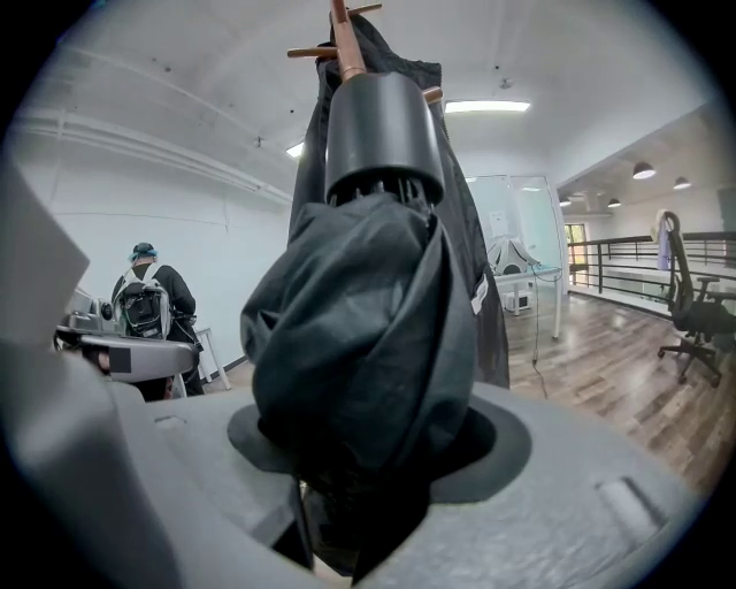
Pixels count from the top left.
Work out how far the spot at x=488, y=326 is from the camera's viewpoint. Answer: around 0.16 meters
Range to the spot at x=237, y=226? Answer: around 2.45 meters
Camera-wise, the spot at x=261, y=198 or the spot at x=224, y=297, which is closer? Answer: the spot at x=224, y=297
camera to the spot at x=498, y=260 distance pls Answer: around 1.56 meters
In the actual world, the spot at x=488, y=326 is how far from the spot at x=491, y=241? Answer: around 3.36 meters
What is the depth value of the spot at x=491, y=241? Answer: around 2.67 meters
